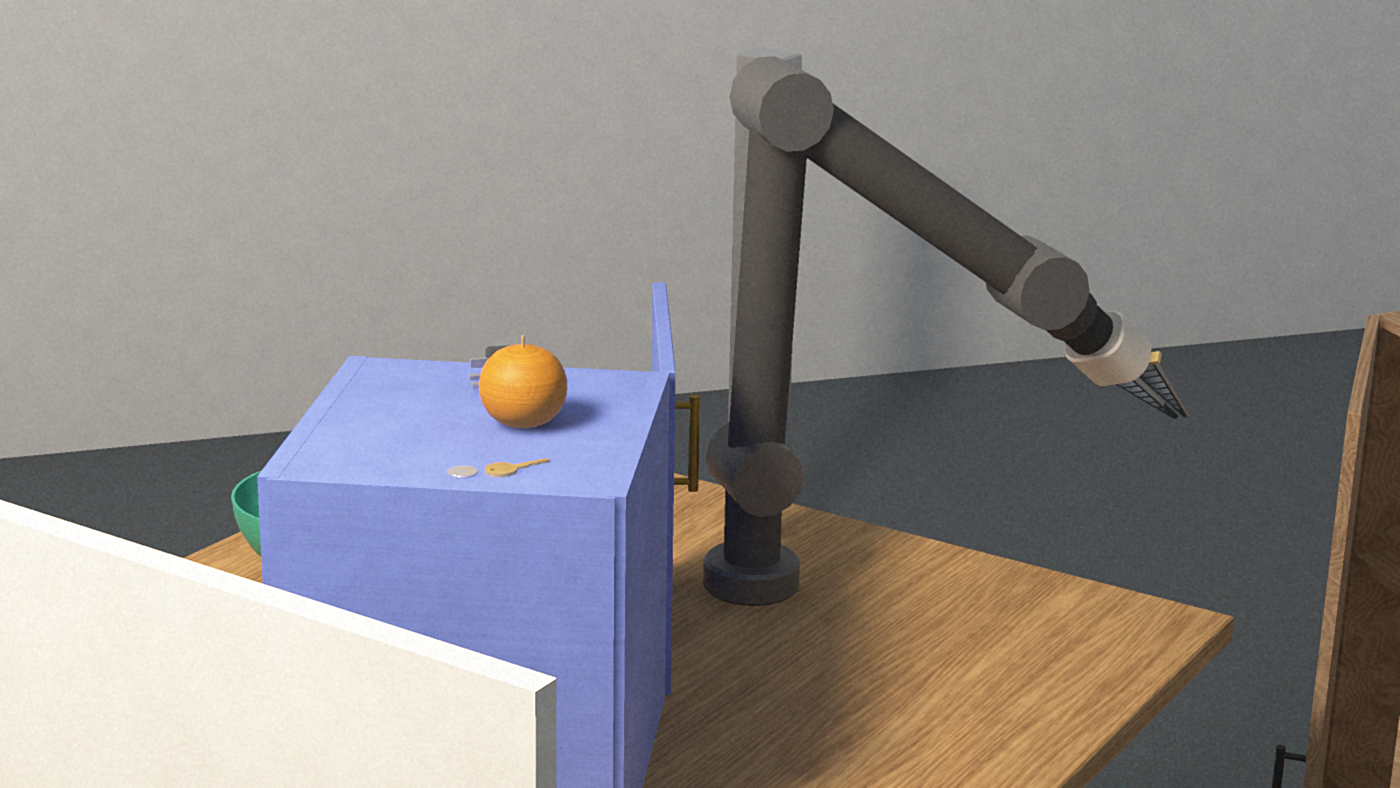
Estimate depth: pixel column 820, row 149. Report lengths in m. Return JSON.
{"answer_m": 2.28}
Estimate depth: the coin at pixel column 462, row 471. Report lengths in m. Return JSON.
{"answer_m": 1.86}
Estimate depth: the key at pixel column 510, row 467. Report lengths in m. Return JSON.
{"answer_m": 1.87}
Estimate depth: pixel column 1003, row 433. Report lengths in m. Return JSON.
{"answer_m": 5.17}
Estimate depth: pixel column 1022, row 277. Report lengths in m. Return JSON.
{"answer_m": 2.34}
Estimate depth: pixel column 646, row 709. Report lengths in m. Return JSON.
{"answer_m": 2.05}
